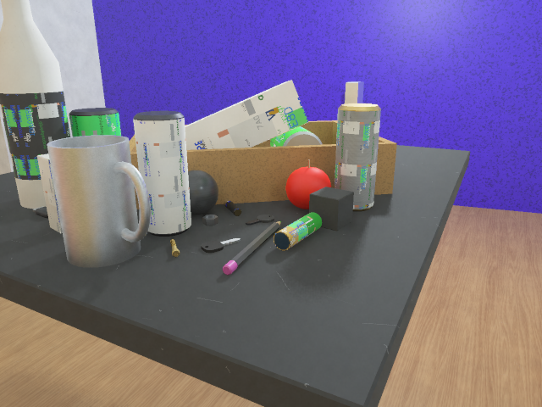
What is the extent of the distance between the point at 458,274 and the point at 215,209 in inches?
64.69

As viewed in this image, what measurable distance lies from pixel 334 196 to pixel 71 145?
0.285 meters

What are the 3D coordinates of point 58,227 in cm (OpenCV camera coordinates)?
(-24.2, 2.8, 47.7)

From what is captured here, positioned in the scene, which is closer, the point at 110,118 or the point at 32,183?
the point at 32,183

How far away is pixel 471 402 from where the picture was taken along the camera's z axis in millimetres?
1173

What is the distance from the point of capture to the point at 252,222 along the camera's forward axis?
50.2 centimetres

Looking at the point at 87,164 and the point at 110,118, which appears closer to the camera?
the point at 87,164

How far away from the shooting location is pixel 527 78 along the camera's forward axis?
2444mm

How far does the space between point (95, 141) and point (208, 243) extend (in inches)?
6.17

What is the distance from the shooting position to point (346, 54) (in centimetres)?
272.8

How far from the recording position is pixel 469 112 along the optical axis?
259.6cm

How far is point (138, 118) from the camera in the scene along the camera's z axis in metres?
0.430

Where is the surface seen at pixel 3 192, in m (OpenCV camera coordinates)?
(-0.407, -0.017, 0.636)

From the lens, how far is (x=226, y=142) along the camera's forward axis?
604 millimetres

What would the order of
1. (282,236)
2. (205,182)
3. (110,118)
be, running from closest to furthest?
(282,236), (205,182), (110,118)

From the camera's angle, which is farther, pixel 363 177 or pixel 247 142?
pixel 247 142

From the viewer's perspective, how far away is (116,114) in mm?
598

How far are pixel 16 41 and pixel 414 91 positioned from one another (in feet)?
8.310

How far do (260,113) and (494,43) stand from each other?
7.907ft

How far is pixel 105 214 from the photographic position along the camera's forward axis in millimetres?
387

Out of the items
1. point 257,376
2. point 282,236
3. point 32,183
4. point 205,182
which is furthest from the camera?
point 32,183

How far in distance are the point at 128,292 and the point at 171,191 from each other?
0.133m

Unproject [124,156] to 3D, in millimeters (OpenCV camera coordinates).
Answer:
(-138, -44, 391)
